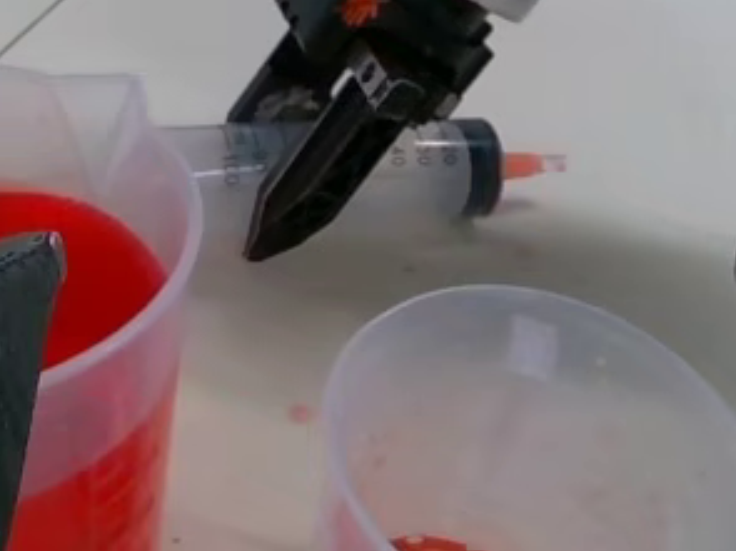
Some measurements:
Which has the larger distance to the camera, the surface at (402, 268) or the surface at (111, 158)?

surface at (402, 268)

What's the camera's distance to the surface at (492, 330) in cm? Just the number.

19.8

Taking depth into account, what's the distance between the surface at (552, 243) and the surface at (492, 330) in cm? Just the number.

15.8

